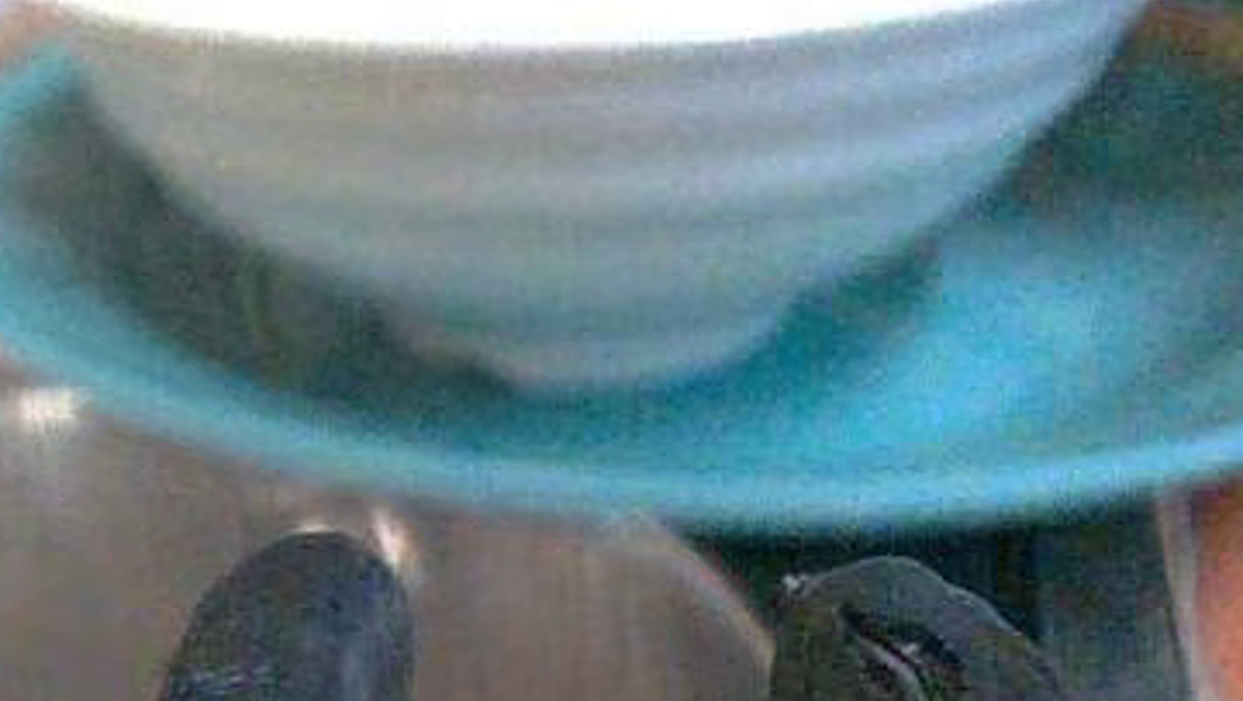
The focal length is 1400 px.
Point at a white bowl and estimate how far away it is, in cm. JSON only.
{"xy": [533, 50], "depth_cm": 12.1}
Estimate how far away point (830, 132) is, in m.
0.129
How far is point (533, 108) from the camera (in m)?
0.127
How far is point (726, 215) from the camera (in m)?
0.138
